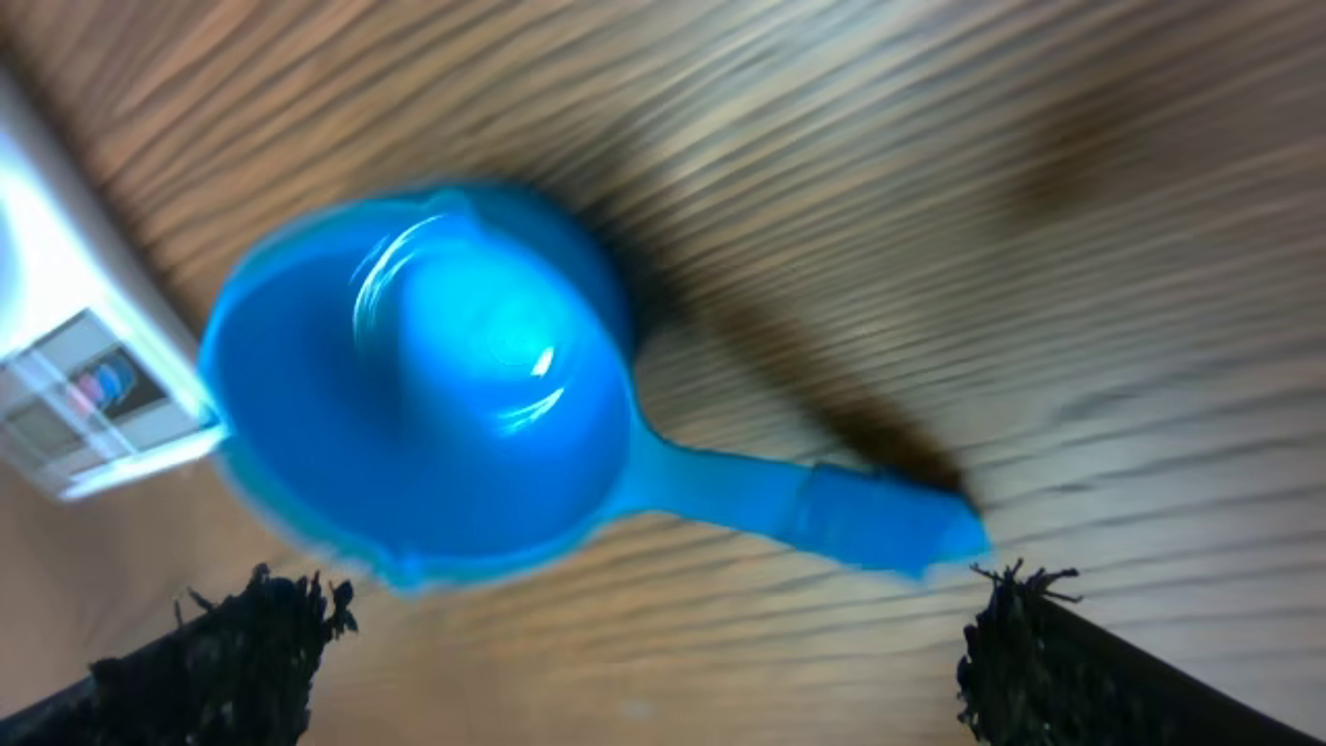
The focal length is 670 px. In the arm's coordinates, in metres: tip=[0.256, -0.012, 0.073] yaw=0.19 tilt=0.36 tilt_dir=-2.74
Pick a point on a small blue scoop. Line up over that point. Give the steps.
Small blue scoop: pixel (444, 444)
Going straight down, the gripper lands at: (779, 355)
Gap right in the picture ≈ -0.082 m
Gap up in the picture ≈ -0.028 m
Picture right, in the arm's axes = (cos(yaw), sin(yaw)) = (cos(0.19), sin(0.19)) = (0.982, 0.189)
Picture up, in the arm's axes = (-sin(yaw), cos(yaw)) = (-0.189, 0.982)
Move = gap right × picture right + gap up × picture up = -0.082 × (0.982, 0.189) + (-0.028) × (-0.189, 0.982) = (-0.075, -0.043) m
New position = tip + move = (0.256, -0.012) + (-0.075, -0.043) = (0.181, -0.055) m
Length of the move = √((-0.075)² + (-0.043)²) = 0.086 m
Lined up before the move (within 0.02 m)? 0.086 ≥ 0.02, so no
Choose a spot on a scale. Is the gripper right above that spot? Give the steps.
Scale: pixel (108, 421)
Going straight down, the gripper lands at: (779, 355)
Gap right in the picture ≈ -0.254 m
Gap up in the picture ≈ -0.068 m
Picture right, in the arm's axes = (cos(yaw), sin(yaw)) = (cos(0.19), sin(0.19)) = (0.982, 0.189)
Picture up, in the arm's axes = (-sin(yaw), cos(yaw)) = (-0.189, 0.982)
Move = gap right × picture right + gap up × picture up = -0.254 × (0.982, 0.189) + (-0.068) × (-0.189, 0.982) = (-0.237, -0.115) m
New position = tip + move = (0.256, -0.012) + (-0.237, -0.115) = (0.019, -0.127) m
Length of the move = √((-0.237)² + (-0.115)²) = 0.263 m
Lined up (within 0.02 m)? 0.263 ≥ 0.02, so no
